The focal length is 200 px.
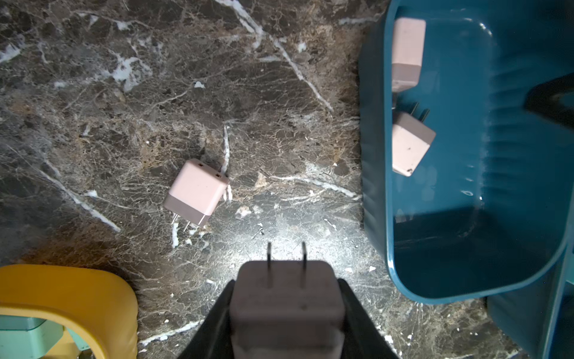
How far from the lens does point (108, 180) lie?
0.631ft

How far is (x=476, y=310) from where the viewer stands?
0.259 m

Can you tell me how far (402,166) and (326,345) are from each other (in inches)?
6.48

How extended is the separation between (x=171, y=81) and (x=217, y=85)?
4.0cm

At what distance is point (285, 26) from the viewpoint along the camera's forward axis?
0.598 ft

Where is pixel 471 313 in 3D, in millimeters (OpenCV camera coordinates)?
(245, 167, 260)

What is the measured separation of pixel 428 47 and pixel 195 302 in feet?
1.130

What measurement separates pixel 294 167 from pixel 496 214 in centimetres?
22.4

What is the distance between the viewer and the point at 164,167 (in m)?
0.195

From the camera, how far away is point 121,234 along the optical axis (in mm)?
202

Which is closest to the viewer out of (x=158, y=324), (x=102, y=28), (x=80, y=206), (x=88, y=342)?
(x=88, y=342)

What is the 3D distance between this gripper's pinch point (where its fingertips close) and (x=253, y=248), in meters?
0.128

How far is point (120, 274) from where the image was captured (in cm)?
20.9

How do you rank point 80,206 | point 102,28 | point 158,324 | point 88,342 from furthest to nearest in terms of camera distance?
point 158,324
point 80,206
point 102,28
point 88,342

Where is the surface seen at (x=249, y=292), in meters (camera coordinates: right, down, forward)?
(-0.012, 0.038, 0.071)

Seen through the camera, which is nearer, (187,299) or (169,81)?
(169,81)

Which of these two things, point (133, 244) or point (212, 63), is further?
point (133, 244)

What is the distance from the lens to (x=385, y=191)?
5.84 inches

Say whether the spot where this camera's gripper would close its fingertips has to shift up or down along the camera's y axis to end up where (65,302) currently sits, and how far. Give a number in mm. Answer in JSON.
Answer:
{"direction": "down", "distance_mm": 41}

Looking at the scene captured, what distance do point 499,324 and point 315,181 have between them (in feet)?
0.914

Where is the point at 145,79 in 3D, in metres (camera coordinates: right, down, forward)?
(-0.124, -0.081, 0.180)

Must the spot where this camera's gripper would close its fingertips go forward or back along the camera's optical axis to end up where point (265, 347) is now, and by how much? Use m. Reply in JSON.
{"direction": "back", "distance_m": 0.026}

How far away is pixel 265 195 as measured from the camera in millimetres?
208

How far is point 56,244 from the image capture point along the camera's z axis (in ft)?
0.649

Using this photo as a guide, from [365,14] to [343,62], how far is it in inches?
1.72

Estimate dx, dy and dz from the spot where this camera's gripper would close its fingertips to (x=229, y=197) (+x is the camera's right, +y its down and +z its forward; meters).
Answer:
(-0.056, -0.030, 0.110)
